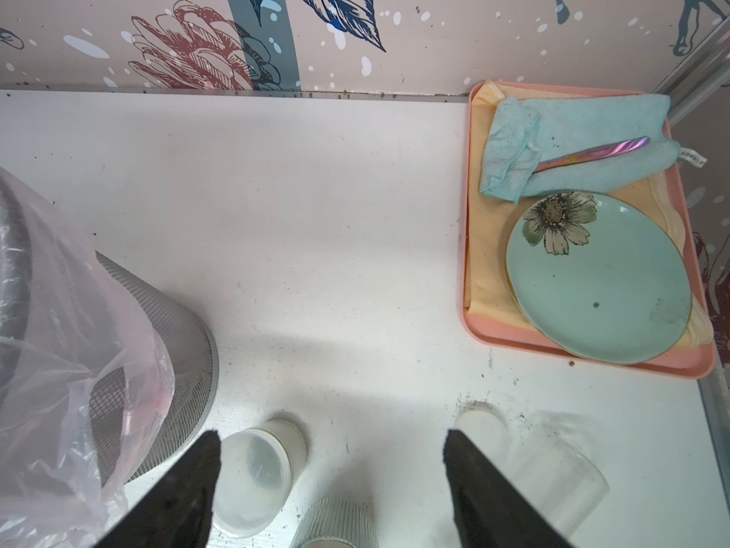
how far left-right is the translucent lid at pixel (253, 486) relative to the hand
Measure in inches.
left: 2.2 in
How far away along the pointing direction is the translucent lid at pixel (253, 486) from the gripper fingertips in inches?
2.9 in
Where is the translucent lid at pixel (253, 486) vertically relative to where my hand is pointing, in the wrist camera image in inches?
down: 5.7 in
